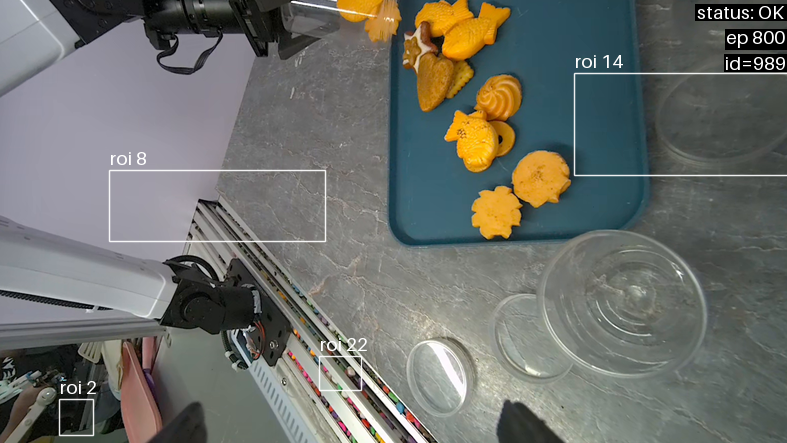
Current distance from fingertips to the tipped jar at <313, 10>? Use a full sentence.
The gap from the gripper tips to the tipped jar at <313, 10> is around 34.6cm.
